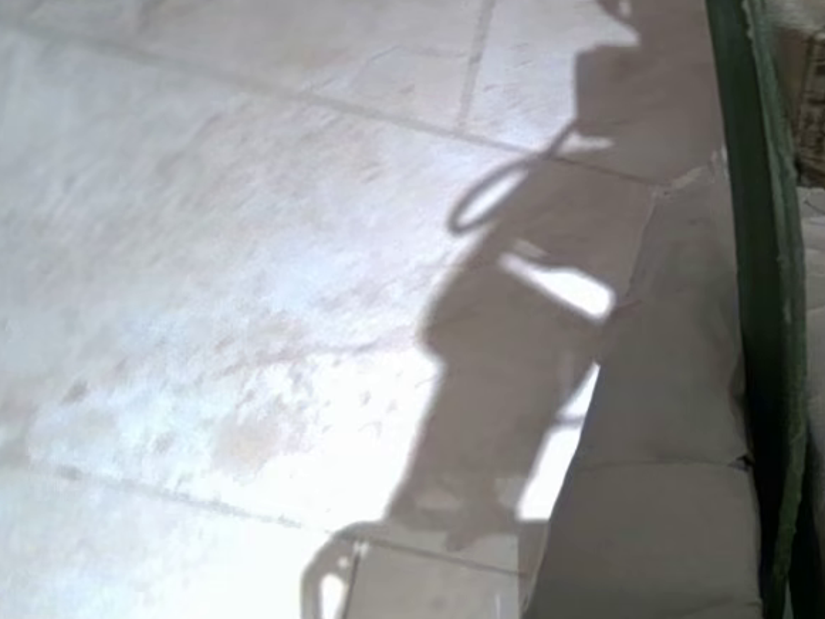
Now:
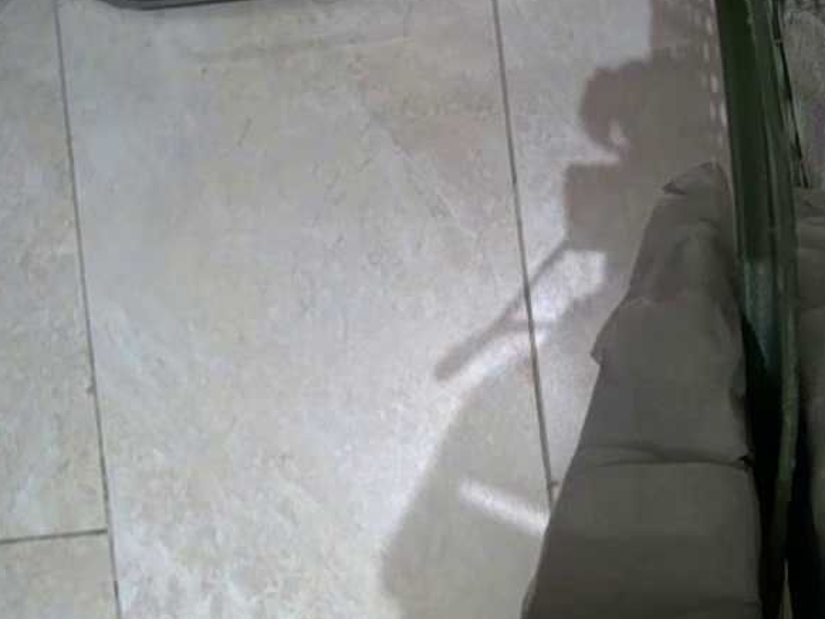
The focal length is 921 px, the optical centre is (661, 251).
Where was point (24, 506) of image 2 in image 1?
out of view
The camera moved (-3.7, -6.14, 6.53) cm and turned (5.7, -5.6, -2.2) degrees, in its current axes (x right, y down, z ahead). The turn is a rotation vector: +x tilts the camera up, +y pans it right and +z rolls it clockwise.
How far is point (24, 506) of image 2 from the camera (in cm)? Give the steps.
In image 1: out of view, so can't triangulate
Depth by eye ≈ 72.4 cm
